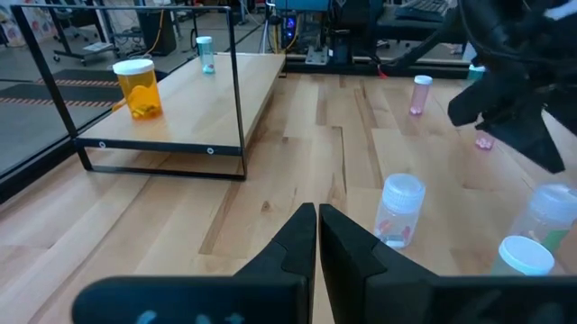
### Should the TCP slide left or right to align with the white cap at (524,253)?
Right

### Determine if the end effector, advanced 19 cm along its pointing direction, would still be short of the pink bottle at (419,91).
Yes

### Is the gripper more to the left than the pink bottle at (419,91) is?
Yes

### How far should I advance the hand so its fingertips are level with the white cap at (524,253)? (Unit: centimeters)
5.3 cm

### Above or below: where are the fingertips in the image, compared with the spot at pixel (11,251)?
Above

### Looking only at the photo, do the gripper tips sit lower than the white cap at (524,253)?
No

